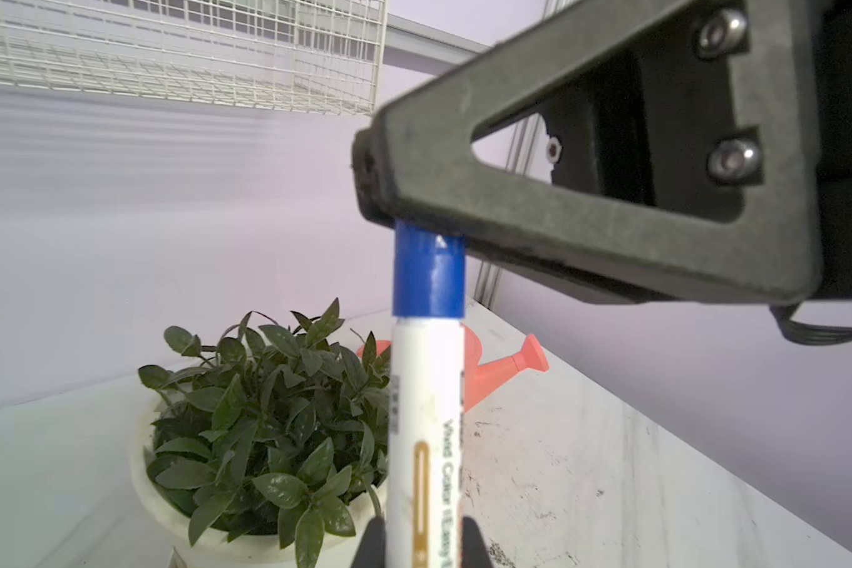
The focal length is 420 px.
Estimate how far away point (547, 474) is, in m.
0.475
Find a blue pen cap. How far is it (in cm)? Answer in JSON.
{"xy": [429, 255], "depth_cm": 7.2}
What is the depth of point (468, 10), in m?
0.555
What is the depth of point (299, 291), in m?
0.577
